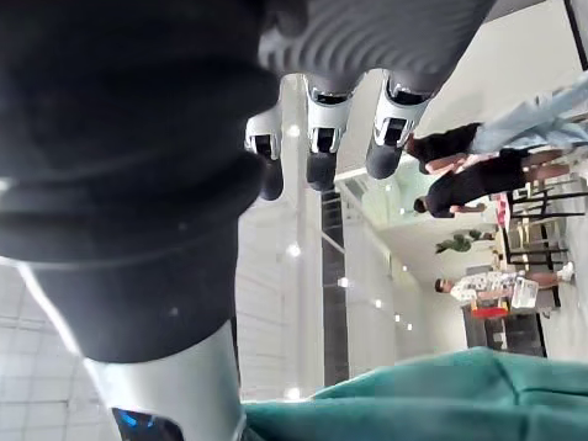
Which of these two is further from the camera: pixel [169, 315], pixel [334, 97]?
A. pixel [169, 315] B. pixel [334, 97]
B.
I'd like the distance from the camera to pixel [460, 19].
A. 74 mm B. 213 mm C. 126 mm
A.
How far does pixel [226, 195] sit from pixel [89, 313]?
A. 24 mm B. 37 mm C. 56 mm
B.
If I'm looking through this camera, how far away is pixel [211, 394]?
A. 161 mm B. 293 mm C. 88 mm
C.
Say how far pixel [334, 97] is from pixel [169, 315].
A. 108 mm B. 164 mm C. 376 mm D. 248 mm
A.
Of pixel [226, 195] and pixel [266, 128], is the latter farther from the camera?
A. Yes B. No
A.
